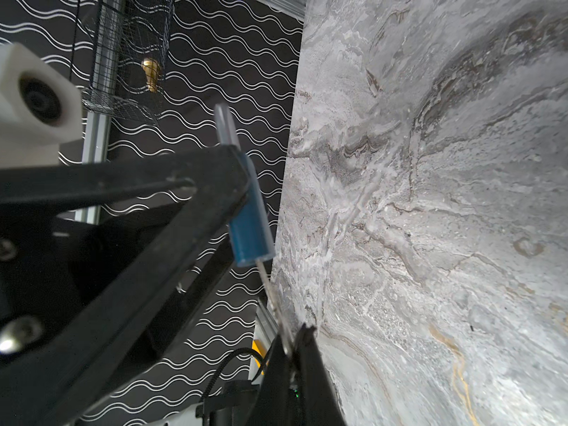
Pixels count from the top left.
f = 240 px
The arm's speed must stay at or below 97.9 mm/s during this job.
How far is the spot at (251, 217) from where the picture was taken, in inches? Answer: 3.1
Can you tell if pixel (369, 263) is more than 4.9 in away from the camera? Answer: yes
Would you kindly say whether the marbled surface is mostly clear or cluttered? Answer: The marbled surface is mostly clear.
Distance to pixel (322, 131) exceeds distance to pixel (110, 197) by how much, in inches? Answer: 13.7
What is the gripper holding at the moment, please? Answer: It is holding a slim tool-like item with a blue and clear handle and a thin shaft.
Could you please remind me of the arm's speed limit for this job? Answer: The arm's speed limit for this job is 97.9 mm/s.
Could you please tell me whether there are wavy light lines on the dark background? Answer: Yes, there are.
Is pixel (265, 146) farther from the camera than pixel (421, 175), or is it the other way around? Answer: pixel (265, 146)
